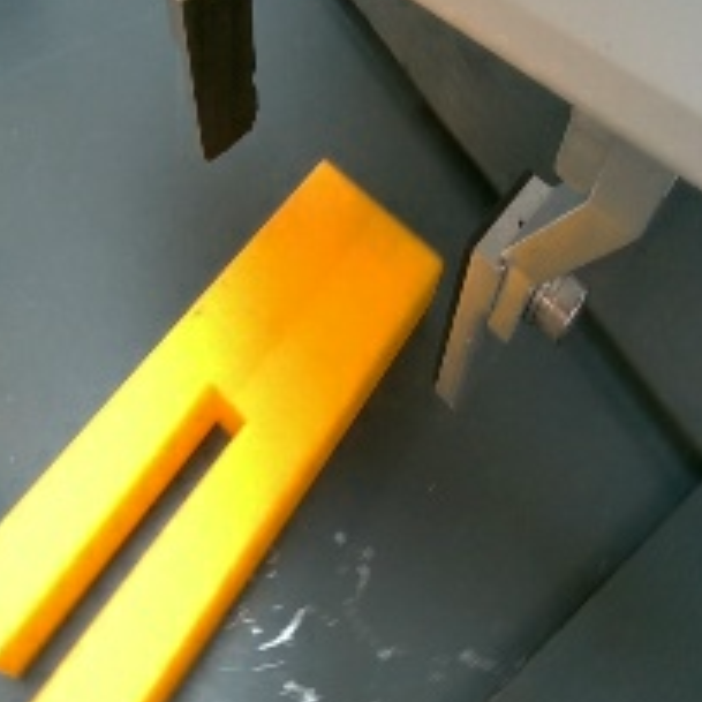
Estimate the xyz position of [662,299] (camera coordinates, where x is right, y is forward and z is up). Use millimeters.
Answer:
(101, 183, 13)

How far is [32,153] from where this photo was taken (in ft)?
0.668

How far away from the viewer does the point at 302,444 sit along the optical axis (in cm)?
15.0

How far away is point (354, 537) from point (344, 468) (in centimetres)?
1.7

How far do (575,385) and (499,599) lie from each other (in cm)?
6.5

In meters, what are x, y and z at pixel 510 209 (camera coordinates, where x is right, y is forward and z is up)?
(0.034, 0.118, 0.023)

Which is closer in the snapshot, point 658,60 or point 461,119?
point 658,60

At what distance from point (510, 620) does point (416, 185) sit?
0.413ft

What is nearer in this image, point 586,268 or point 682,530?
point 682,530

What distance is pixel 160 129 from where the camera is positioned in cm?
21.6

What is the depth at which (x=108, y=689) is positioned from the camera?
4.76 inches

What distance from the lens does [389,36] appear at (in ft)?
0.782

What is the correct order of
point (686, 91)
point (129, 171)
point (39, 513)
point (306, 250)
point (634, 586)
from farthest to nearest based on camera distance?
1. point (129, 171)
2. point (306, 250)
3. point (634, 586)
4. point (39, 513)
5. point (686, 91)

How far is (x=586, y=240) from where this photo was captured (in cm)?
10.1

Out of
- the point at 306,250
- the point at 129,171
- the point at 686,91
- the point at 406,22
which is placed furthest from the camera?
the point at 406,22

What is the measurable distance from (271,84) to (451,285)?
4.11 inches

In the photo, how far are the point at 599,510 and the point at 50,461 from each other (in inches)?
6.77

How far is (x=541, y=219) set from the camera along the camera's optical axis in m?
0.110

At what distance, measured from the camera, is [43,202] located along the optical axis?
195mm

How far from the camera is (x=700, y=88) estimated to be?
2.48 inches

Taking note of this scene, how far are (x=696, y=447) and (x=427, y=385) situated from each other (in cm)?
8.5

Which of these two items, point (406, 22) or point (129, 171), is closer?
point (129, 171)

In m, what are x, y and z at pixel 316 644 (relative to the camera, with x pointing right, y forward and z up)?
(-0.010, 0.150, -0.061)
